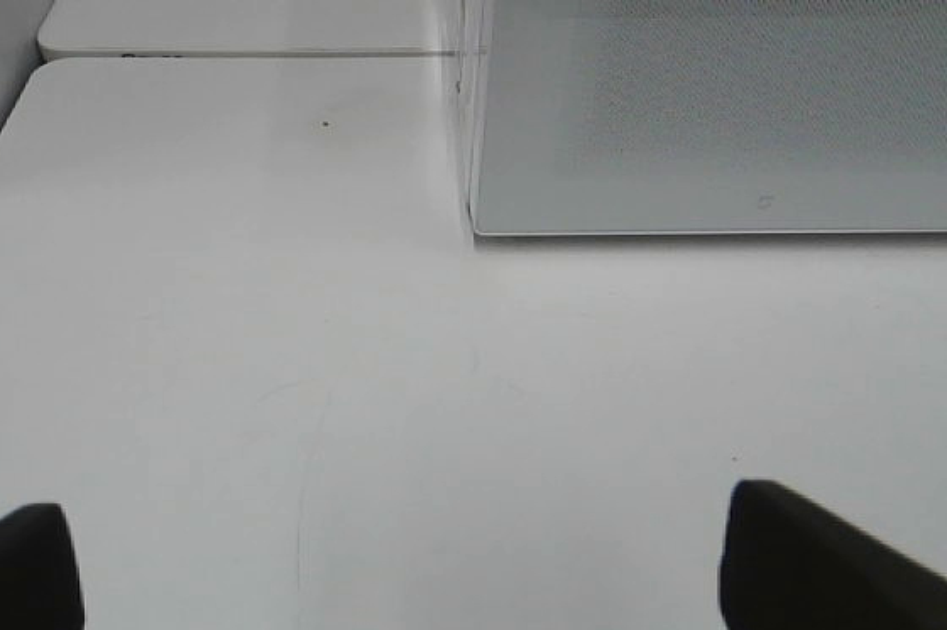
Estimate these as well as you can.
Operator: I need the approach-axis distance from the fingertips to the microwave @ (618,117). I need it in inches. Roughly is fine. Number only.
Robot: 15
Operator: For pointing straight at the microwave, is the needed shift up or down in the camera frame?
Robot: up
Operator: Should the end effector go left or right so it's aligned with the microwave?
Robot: right
